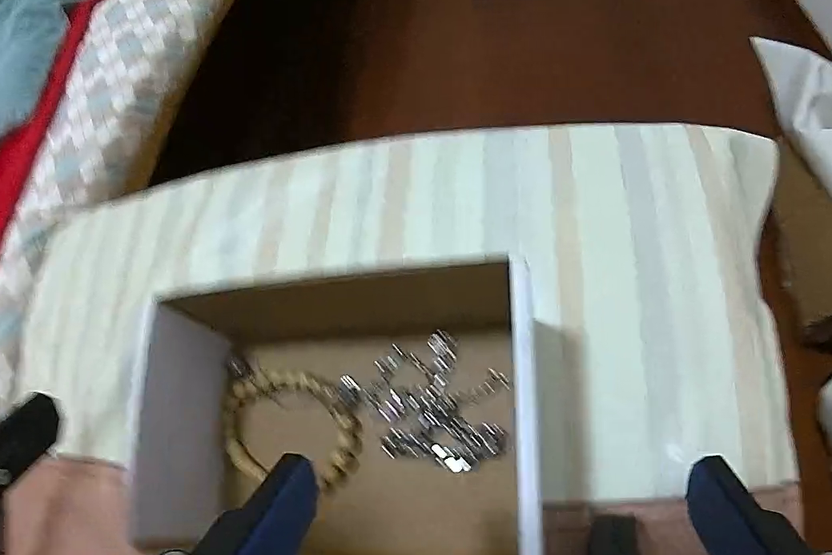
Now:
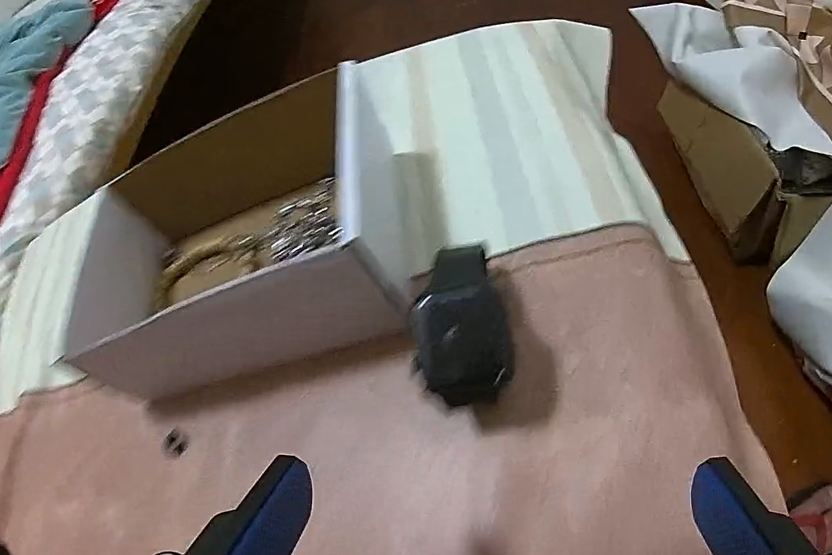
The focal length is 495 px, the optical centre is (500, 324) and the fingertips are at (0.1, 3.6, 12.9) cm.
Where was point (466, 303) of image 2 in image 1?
out of view
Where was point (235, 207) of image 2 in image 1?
[323, 330]
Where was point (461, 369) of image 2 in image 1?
out of view
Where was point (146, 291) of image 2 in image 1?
[213, 418]
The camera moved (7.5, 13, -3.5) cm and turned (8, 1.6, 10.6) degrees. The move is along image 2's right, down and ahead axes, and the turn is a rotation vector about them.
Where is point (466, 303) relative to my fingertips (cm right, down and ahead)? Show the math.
Match in image 1: out of view, so can't triangulate
Depth by eye ≈ 16.8 cm
Right of the camera = (x - centre x) × depth / focal length = (466 - 500) × 16.8 / 495 = -1.2 cm
Down from the camera = (y - centre y) × depth / focal length = (303 - 324) × 16.8 / 495 = -0.7 cm
From the fingertips = (right, down, depth) - fingertips = (-1.2, -0.7, 16.8) - (0.1, 3.6, 12.9) = (-1.3, -4.3, 3.9) cm
Is that point where the fingertips would close? no
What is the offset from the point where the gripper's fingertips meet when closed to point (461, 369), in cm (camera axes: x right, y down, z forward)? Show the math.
Match in image 1: out of view, so can't triangulate
Depth by eye ≈ 16.5 cm
Right of the camera = (x - centre x) × depth / focal length = (461 - 500) × 16.5 / 495 = -1.3 cm
Down from the camera = (y - centre y) × depth / focal length = (369 - 324) × 16.5 / 495 = 1.5 cm
From the fingertips = (right, down, depth) - fingertips = (-1.3, 1.5, 16.5) - (0.1, 3.6, 12.9) = (-1.4, -2.1, 3.6) cm
Is that point where the fingertips would close? no
